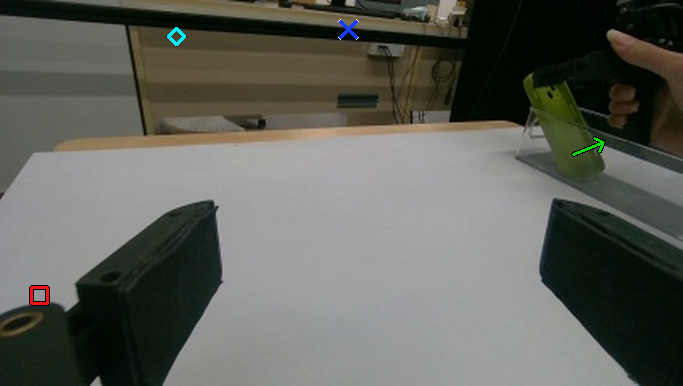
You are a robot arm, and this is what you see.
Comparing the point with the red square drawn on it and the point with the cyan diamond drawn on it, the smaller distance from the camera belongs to the point with the red square drawn on it.
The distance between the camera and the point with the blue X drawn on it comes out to 116.5cm.
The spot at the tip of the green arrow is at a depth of 39.0cm.
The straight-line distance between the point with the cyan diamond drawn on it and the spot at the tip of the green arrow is 132.9cm.
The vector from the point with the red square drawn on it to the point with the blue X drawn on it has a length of 115.5cm.
